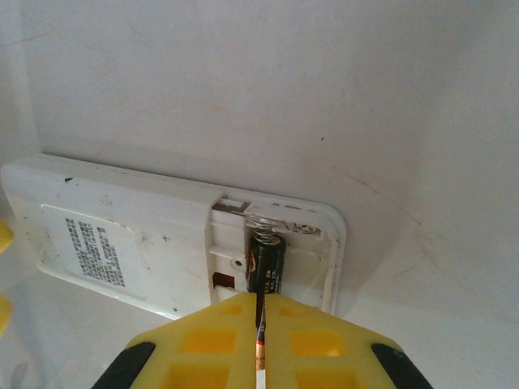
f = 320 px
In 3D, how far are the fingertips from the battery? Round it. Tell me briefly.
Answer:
approx 0.02 m
